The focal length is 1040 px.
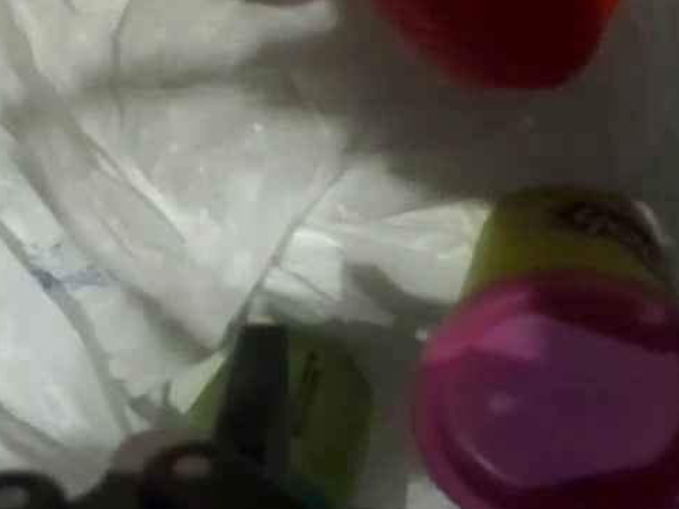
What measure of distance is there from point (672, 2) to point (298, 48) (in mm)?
70

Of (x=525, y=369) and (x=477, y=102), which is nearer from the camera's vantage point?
(x=525, y=369)

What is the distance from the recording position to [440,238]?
213 millimetres

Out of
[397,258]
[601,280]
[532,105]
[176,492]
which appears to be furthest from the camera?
[397,258]

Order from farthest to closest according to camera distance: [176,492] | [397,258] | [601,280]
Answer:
[397,258]
[601,280]
[176,492]

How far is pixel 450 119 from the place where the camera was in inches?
7.90

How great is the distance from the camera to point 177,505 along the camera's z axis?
10.9 cm

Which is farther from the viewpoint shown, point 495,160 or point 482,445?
point 495,160

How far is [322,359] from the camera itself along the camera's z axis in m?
0.223

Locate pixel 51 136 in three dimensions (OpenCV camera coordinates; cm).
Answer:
(-5.9, -2.4, 21.6)

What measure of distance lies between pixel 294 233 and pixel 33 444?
0.258 feet

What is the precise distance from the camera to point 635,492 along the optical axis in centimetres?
17.2

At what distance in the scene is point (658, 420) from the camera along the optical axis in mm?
167

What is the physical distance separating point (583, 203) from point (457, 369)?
0.042 meters

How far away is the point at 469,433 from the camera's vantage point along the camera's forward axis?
176mm

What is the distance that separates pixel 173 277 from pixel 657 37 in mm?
112

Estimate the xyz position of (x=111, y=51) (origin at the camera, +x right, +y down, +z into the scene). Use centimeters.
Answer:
(-4.5, -4.1, 20.8)

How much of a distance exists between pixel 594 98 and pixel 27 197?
0.388 feet

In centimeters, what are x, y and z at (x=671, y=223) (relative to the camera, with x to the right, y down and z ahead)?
(6.3, -0.6, 19.4)

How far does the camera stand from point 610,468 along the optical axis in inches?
6.80

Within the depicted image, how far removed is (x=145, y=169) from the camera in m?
0.218

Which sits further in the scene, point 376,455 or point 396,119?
point 376,455

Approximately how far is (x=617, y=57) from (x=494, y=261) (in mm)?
45
